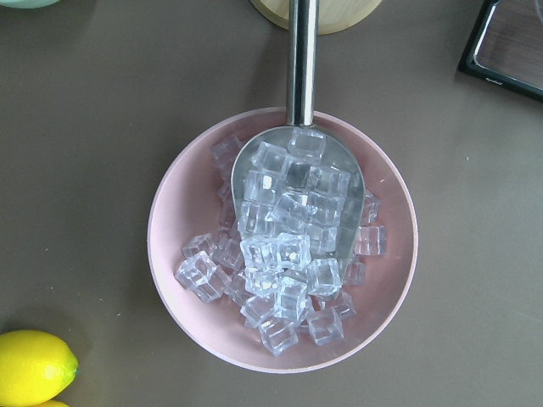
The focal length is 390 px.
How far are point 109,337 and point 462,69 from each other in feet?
1.43

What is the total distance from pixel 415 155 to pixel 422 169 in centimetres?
1.5

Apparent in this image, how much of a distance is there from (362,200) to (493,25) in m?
0.23

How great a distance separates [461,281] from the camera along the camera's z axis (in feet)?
1.26

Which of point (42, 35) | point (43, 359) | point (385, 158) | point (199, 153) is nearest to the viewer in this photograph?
point (385, 158)

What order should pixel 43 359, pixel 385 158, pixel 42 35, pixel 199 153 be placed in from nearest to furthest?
pixel 385 158 < pixel 199 153 < pixel 43 359 < pixel 42 35

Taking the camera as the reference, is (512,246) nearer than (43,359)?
No

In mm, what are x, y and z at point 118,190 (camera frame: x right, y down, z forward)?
(-153, -12, 389)

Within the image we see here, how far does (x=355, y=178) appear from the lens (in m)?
0.28

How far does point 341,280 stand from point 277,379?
167 millimetres

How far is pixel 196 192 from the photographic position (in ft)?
1.11

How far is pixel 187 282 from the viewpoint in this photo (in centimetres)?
32.4

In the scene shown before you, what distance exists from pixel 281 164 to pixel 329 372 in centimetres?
23.2

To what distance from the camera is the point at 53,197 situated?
1.284ft

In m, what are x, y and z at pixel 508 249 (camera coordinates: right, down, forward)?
(0.230, 0.046, 0.381)

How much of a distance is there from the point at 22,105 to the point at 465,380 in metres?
0.52

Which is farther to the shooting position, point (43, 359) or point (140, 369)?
point (140, 369)

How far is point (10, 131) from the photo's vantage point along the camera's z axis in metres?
0.39

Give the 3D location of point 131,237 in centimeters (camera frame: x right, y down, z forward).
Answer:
(-14.0, 3.6, 39.2)

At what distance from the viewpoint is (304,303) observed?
308 mm

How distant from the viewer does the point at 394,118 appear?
37.5 cm

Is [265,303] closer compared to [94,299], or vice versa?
[265,303]

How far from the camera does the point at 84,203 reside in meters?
0.39
